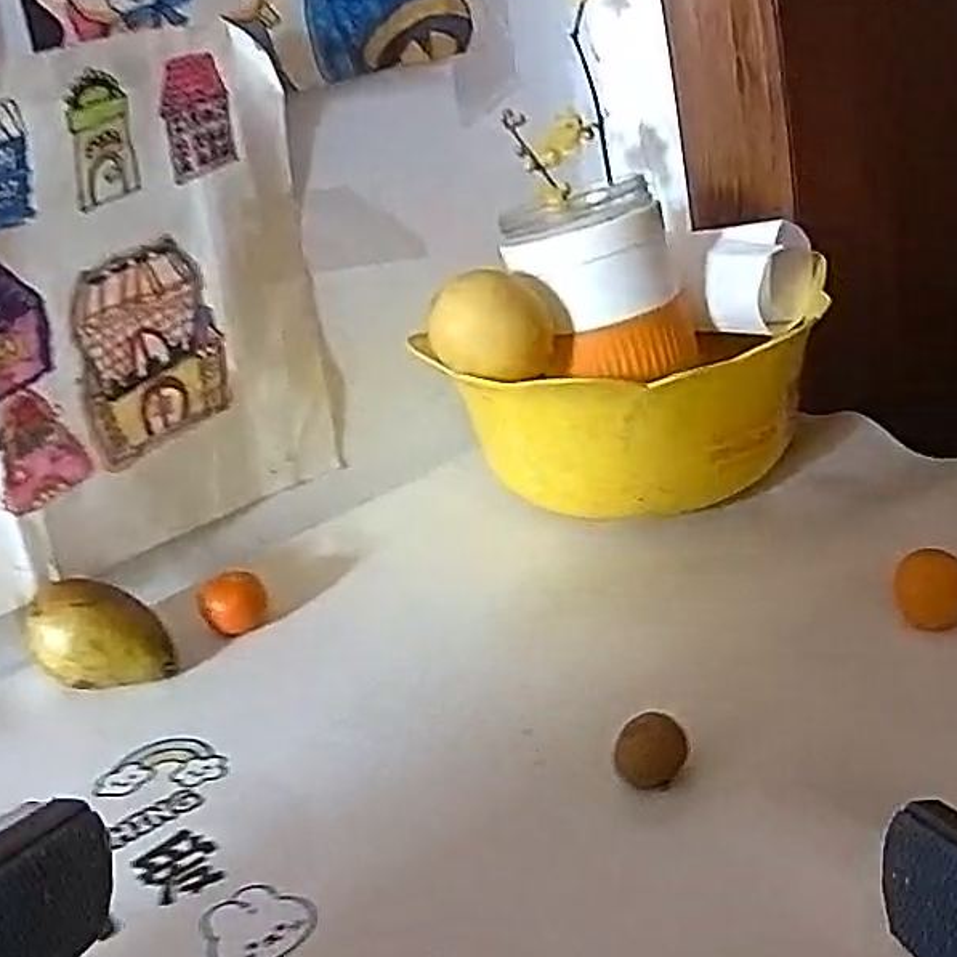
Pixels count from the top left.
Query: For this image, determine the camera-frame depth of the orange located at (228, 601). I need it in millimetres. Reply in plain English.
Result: The estimated depth of the orange located at (228, 601) from the camera is 566 mm.
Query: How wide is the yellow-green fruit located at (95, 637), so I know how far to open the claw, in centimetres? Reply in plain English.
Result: The estimated width of the yellow-green fruit located at (95, 637) is 4.8 cm.
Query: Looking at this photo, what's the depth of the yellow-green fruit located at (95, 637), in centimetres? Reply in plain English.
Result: The yellow-green fruit located at (95, 637) has a depth from the camera of 52.6 cm.
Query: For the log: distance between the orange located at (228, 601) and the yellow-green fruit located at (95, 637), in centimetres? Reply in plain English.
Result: A straight line from the orange located at (228, 601) to the yellow-green fruit located at (95, 637) would be 6.9 cm long.
